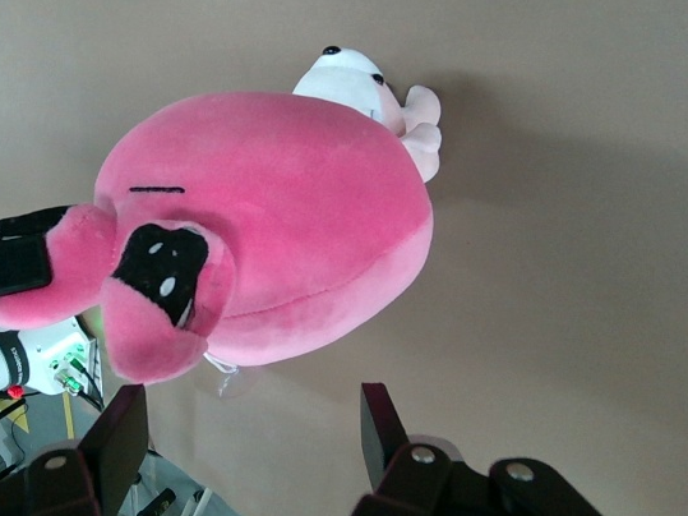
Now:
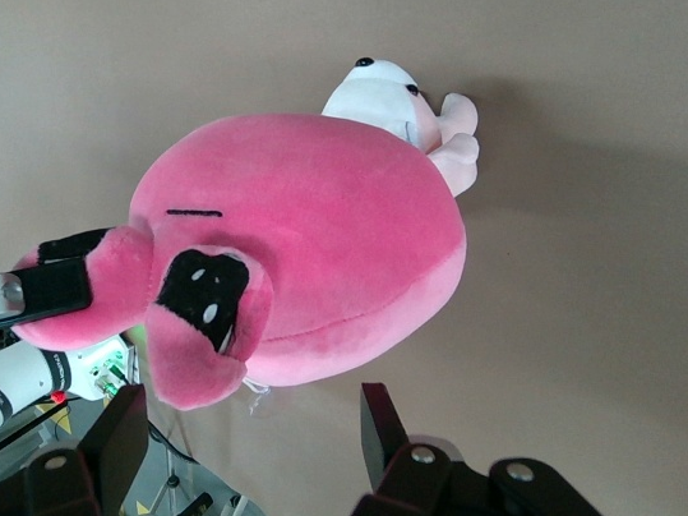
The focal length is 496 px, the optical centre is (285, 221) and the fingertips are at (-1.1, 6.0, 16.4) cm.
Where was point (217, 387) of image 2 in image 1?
[175, 361]
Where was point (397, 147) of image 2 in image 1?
[363, 124]
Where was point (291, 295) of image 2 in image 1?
[254, 271]
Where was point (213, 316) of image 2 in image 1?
[170, 289]
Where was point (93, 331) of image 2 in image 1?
[53, 309]
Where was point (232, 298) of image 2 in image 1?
[191, 271]
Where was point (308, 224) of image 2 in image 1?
[271, 199]
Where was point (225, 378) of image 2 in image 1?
[183, 352]
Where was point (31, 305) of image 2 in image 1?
out of view
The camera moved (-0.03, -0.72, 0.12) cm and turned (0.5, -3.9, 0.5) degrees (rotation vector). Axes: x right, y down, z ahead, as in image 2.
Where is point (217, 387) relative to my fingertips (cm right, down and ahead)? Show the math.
Match in image 1: (175, 361)
Lens distortion: small
With the camera's turn undone = (175, 361) rotated by (-0.5, 3.9, -0.5) degrees = (211, 365)
Parallax in y = 365 - 387 = -22 px
Pixels from centre = 365 - 221 = 144 px
Depth = (focal length * move down - pixels from centre * move ahead) / parallax = (496 * (-0.72) - 144 * 0.12) / (-22) = (-357.12 - 17.28) / (-22) = -374.4 / (-22) = 17.0 cm
Right of the camera = (x - centre x) * depth / focal length = (217 - 285) * 17.0 / 496 = -2.3 cm
Down from the camera = (y - centre y) * depth / focal length = (387 - 221) * 17.0 / 496 = 5.7 cm
Offset = (right, down, depth) - fingertips = (-2.3, 5.7, 17.0) - (-1.1, 6.0, 16.4) = (-1.2, -0.3, 0.6) cm
Between the fingers? maybe
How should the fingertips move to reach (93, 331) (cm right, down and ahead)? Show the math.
Match in image 1: (53, 309)
Lens distortion: small
With the camera's turn undone = (53, 309) rotated by (-0.5, 3.9, -0.5) degrees = (93, 313)
Parallax in y = 313 - 331 = -18 px
Pixels from centre = 313 - 221 = 92 px
Depth = (focal length * move down - pixels from centre * move ahead) / parallax = (496 * (-0.72) - 92 * 0.12) / (-18) = (-357.12 - 11.04) / (-18) = -368.16 / (-18) = 20.5 cm
Right of the camera = (x - centre x) * depth / focal length = (93 - 285) * 20.5 / 496 = -7.9 cm
Down from the camera = (y - centre y) * depth / focal length = (331 - 221) * 20.5 / 496 = 4.5 cm
Offset = (right, down, depth) - fingertips = (-7.9, 4.5, 20.5) - (-1.1, 6.0, 16.4) = (-6.8, -1.5, 4.1) cm
Between the fingers? no
